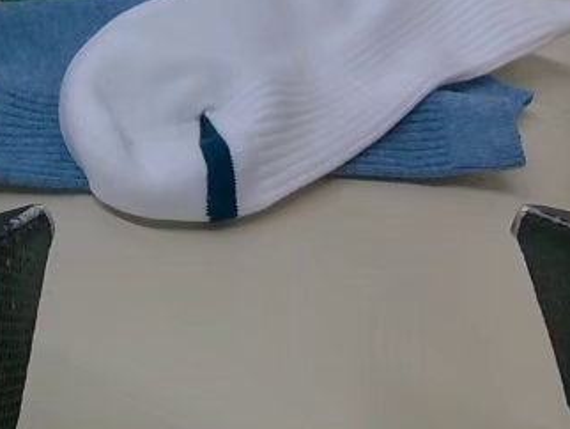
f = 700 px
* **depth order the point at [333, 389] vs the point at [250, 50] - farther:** the point at [250, 50]
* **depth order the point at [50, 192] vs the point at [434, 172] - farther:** the point at [434, 172]
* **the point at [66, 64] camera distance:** 22 cm
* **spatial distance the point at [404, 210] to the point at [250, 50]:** 7 cm
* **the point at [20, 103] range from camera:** 20 cm
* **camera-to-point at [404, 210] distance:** 21 cm
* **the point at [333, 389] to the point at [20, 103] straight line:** 12 cm
